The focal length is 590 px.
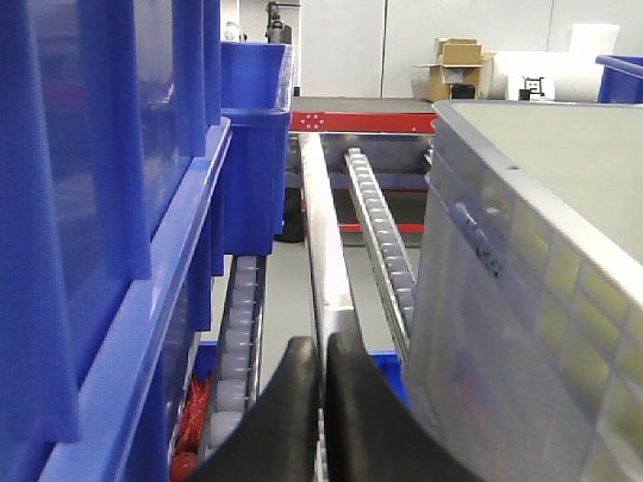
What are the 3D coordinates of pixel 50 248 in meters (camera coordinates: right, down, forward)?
(-0.068, 0.002, 0.149)

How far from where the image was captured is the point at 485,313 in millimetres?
293

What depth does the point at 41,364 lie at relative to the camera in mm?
161

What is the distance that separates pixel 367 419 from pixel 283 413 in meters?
0.012

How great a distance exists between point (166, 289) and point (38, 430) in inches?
3.87

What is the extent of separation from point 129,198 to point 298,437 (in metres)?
0.186

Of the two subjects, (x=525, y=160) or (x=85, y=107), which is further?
(x=525, y=160)

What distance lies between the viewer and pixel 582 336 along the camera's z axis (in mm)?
193

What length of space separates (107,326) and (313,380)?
15.9cm

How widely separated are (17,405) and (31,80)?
83 millimetres

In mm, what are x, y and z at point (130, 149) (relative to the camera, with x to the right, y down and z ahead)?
(-77, -37, 237)

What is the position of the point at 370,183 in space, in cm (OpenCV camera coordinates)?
(7.7, -8.9, 91.3)

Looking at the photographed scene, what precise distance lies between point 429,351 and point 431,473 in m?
0.347

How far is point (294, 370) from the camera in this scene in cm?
9.9

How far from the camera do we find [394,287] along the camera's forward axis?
61.6cm

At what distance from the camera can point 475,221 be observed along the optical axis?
29.9cm

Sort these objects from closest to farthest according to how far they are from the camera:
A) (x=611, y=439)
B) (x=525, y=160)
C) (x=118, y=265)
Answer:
(x=611, y=439), (x=118, y=265), (x=525, y=160)

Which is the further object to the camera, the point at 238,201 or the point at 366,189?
the point at 366,189

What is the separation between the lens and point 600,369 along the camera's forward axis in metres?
0.182

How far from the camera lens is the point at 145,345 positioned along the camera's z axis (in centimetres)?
22.2

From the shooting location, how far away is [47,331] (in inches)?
6.21

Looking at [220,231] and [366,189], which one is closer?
[220,231]

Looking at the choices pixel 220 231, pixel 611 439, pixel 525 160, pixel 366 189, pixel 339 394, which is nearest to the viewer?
pixel 339 394
